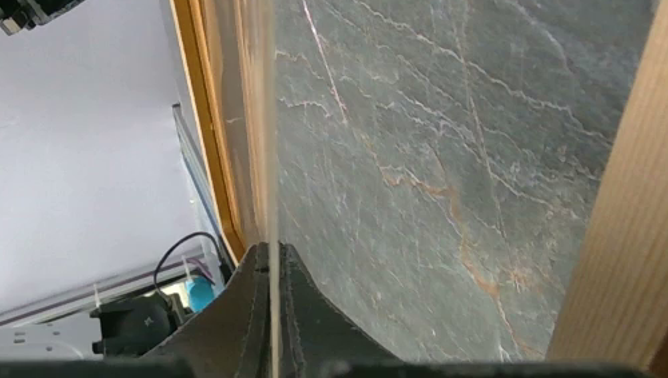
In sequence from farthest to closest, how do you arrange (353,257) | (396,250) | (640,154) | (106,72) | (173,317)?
(106,72) → (173,317) → (353,257) → (396,250) → (640,154)

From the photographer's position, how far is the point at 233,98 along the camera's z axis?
14.17 inches

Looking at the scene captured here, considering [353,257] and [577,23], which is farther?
[353,257]

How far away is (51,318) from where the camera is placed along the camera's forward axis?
31.74 inches

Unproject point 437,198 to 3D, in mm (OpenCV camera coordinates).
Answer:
(27, 3, 160)

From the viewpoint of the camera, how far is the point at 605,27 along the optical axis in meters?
0.09

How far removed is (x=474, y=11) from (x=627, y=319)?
6.8 cm

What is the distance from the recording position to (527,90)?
0.11 meters

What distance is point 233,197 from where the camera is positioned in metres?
0.43

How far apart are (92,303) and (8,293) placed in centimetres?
11.9

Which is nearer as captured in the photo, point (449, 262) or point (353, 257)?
point (449, 262)

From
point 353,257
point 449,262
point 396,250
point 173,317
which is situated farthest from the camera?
point 173,317

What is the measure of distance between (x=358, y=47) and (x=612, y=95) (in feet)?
0.30

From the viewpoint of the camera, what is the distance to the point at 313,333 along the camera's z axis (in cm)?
8.7

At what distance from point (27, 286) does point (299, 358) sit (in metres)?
0.85

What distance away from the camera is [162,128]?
29.25 inches

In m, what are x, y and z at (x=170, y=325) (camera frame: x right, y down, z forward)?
(-0.149, 0.124, 0.513)

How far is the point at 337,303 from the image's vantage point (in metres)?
0.28

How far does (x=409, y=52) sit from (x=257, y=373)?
10.2 cm

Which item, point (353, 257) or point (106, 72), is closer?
point (353, 257)

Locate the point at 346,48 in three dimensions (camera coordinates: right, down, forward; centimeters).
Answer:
(0.4, -4.4, 18.4)

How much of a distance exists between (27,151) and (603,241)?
2.361 feet

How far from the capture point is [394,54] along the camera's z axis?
156 mm
